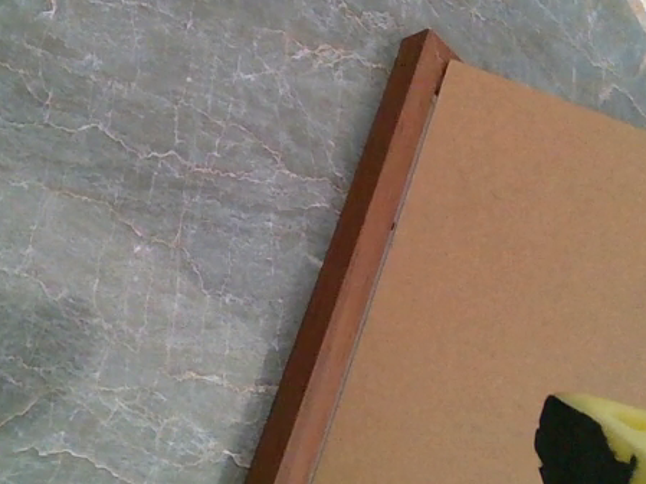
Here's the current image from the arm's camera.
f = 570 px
Measured left/right from the fingertips, the plain brown board located at <554, 260> sits 4.5 in right.
